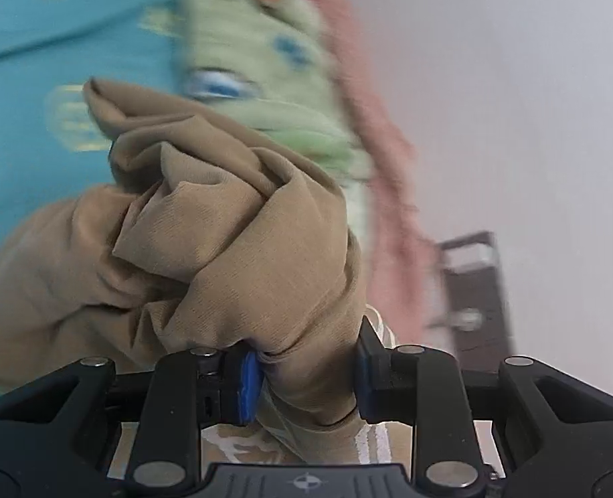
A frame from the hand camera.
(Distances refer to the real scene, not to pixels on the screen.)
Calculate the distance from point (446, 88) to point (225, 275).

79.6 centimetres

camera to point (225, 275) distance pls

12.6 centimetres

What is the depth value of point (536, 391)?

8.4 centimetres

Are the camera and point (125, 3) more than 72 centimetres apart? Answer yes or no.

no

